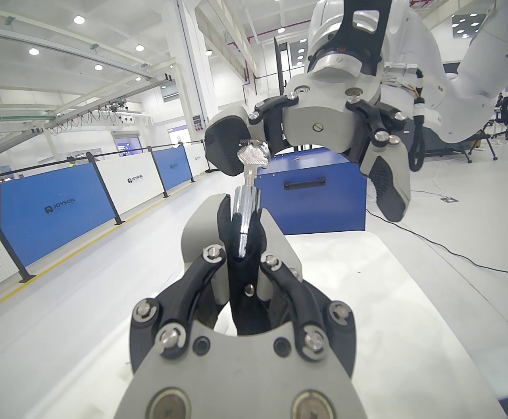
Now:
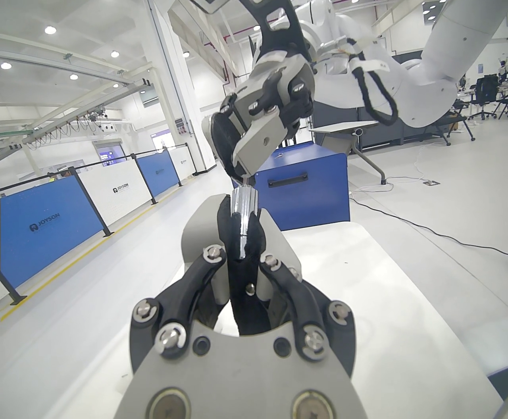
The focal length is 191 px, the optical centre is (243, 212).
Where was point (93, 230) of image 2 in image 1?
[105, 218]
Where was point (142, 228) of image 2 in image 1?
[152, 219]
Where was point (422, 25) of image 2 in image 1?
[450, 38]
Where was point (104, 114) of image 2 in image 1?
[125, 106]
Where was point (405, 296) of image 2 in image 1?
[418, 311]
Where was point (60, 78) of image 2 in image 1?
[85, 68]
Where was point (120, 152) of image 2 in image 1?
[136, 144]
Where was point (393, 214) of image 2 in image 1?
[407, 228]
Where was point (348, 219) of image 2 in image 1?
[363, 228]
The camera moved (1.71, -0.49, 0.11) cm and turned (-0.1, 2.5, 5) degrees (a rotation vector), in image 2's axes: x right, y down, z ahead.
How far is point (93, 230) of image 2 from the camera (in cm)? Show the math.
Match in image 1: (105, 218)
Lens distortion: small
Corrected for the turn = (105, 218) rotated by (0.1, -2.5, -5) degrees = (93, 231)
Disparity in y = 231 - 230 = 1 px, too small to triangulate
Estimated depth ≈ 310.7 cm
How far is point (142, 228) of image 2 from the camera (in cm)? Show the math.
Match in image 1: (152, 219)
Lens distortion: small
Corrected for the turn = (152, 219) rotated by (0.1, -2.5, -5) degrees = (143, 227)
Disparity in x = 143 - 142 = 1 px, too small to triangulate
Estimated depth ≈ 303.6 cm
